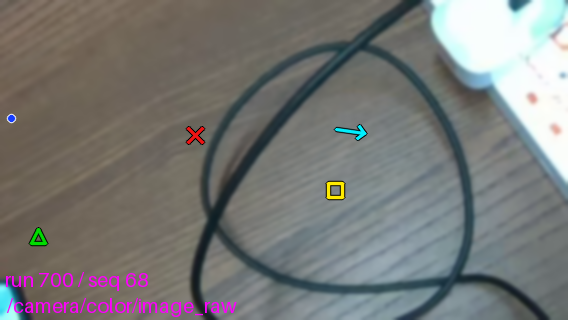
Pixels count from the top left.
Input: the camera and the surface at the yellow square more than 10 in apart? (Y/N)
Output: Y
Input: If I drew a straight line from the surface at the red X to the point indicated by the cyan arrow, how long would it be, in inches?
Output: 4.4 in
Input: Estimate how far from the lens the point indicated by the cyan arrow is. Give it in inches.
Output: 16.5 in
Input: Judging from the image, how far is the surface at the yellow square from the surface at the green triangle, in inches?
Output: 7.9 in
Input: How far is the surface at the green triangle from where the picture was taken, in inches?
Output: 17.8 in
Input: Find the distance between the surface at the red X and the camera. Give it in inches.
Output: 17.6 in
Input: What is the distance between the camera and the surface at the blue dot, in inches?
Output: 19.0 in
